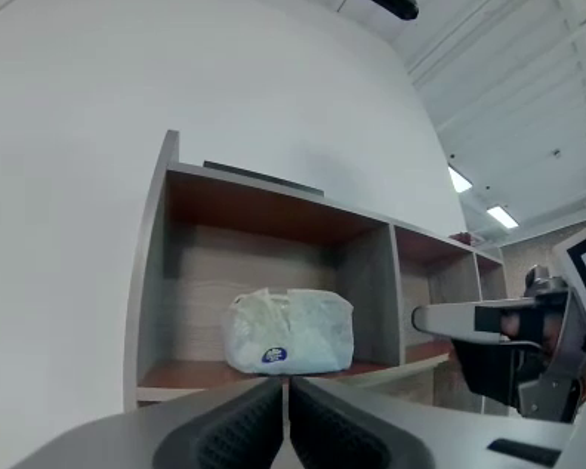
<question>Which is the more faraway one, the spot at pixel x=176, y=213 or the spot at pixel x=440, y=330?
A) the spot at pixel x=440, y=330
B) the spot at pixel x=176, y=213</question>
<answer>B)</answer>
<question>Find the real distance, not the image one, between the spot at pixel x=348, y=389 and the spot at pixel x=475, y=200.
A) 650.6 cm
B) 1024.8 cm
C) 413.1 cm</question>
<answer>C)</answer>
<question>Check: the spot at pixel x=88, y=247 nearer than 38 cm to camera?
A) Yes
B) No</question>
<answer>A)</answer>
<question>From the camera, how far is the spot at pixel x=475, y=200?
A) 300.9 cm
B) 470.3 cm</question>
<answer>A)</answer>
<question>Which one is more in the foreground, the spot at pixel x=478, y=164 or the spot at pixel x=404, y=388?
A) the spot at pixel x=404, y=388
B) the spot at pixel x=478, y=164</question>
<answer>A)</answer>
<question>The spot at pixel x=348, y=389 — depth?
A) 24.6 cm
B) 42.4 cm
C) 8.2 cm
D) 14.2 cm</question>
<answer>C)</answer>
